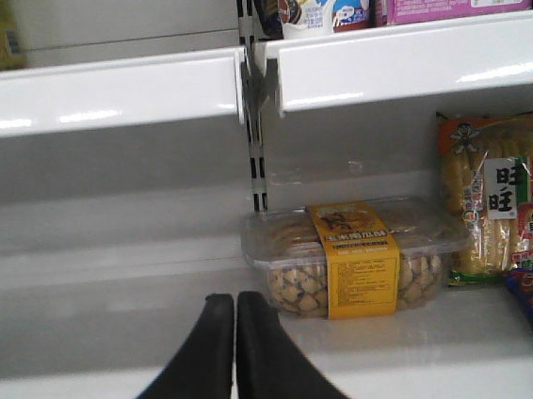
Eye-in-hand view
The real-world width of the yellow label is close to 7cm.
